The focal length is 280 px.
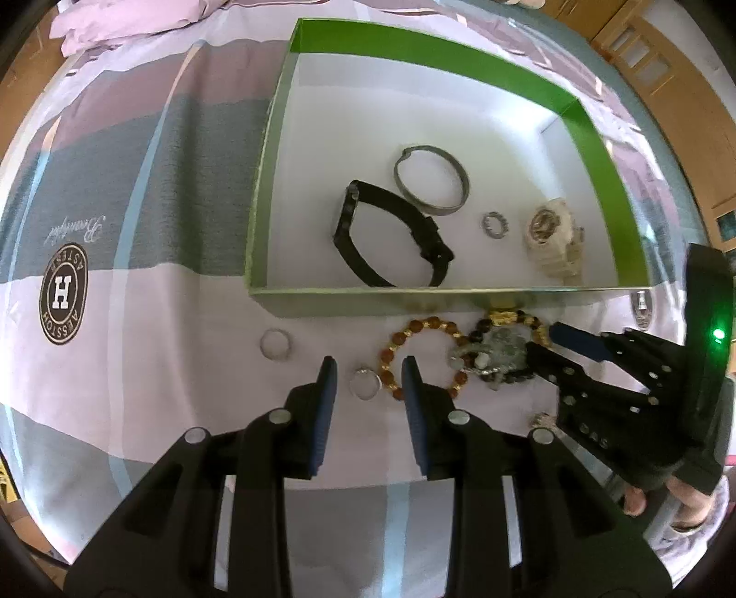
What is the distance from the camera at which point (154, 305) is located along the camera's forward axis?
141 mm

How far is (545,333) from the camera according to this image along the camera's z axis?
186mm

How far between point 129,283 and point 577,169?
0.392 m

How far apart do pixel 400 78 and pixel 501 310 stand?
20.7cm

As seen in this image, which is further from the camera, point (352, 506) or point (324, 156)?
point (324, 156)

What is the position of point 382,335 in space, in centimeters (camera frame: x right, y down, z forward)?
(0.8, 2.5, 16.5)

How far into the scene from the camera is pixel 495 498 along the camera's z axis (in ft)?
0.149

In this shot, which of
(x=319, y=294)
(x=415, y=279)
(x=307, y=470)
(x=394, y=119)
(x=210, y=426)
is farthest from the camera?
(x=394, y=119)

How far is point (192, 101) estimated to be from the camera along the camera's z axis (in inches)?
6.56

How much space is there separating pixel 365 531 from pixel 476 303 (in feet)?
0.526

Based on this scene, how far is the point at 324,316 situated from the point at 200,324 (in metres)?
0.075

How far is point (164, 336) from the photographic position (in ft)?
0.451

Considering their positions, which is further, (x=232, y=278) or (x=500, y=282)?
(x=500, y=282)

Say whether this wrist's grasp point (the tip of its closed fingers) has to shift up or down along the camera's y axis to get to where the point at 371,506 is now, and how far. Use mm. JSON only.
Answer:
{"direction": "down", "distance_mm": 99}

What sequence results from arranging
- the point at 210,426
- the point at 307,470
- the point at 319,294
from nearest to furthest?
the point at 307,470 < the point at 319,294 < the point at 210,426

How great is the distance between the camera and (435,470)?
6.4 centimetres

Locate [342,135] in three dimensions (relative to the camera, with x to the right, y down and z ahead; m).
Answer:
(-0.019, -0.118, 0.189)

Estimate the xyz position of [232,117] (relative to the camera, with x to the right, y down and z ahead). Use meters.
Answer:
(-0.108, -0.141, 0.177)

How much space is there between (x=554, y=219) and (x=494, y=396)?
0.136 meters

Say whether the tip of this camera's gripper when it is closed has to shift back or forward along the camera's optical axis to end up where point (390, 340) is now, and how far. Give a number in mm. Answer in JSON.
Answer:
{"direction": "forward", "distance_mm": 35}

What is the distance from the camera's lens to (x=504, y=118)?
0.229 metres

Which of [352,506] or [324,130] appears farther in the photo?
[324,130]

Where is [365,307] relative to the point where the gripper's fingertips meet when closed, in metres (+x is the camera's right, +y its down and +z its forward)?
(-0.001, -0.028, -0.001)

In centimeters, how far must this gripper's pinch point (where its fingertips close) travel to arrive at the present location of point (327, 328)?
4.0

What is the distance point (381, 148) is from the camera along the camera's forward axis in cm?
19.2

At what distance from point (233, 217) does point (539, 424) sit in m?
0.262

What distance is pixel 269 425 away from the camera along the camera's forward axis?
72mm
